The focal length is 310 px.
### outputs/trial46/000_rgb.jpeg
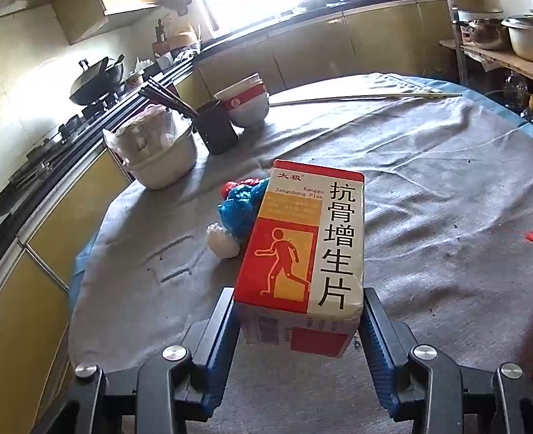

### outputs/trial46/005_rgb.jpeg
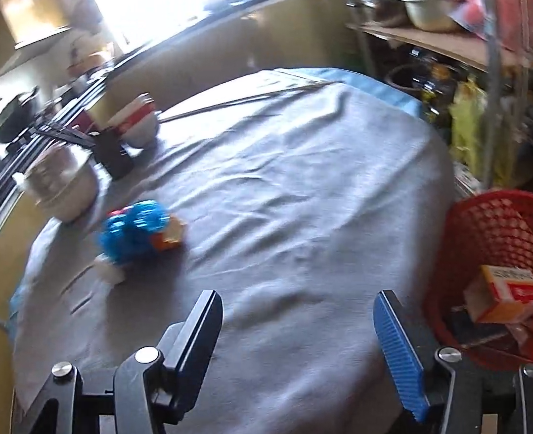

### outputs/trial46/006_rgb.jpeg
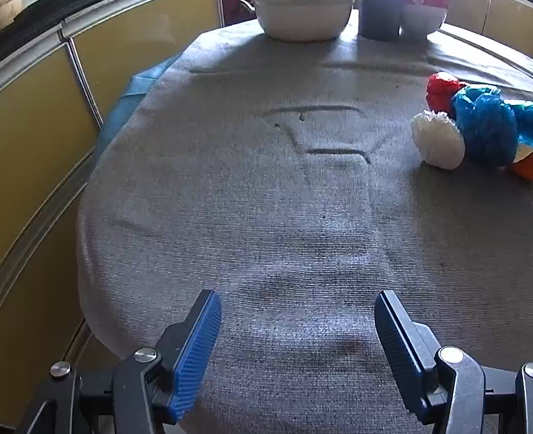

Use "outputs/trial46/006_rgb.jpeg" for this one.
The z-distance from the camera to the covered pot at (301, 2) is 0.36 metres.
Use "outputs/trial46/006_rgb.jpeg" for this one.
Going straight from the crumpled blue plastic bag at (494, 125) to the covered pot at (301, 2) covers 0.33 metres.
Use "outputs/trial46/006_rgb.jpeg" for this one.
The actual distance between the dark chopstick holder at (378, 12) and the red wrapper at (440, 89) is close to 0.27 metres.
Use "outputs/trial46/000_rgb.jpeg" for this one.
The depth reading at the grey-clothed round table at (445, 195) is 0.31 metres.
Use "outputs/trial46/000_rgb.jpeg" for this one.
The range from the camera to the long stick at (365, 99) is 0.60 metres.
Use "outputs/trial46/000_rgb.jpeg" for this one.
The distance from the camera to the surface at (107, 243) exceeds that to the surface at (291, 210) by 0.42 metres.
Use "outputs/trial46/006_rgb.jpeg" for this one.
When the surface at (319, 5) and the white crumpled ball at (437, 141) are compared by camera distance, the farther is the surface at (319, 5).
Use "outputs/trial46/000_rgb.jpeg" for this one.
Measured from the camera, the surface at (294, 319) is 0.10 metres away.
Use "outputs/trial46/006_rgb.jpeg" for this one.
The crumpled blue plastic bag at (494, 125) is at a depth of 0.17 metres.
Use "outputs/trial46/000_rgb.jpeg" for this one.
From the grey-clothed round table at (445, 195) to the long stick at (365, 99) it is 0.37 metres.
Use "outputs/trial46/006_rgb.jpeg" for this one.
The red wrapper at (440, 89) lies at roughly 0.24 metres from the camera.
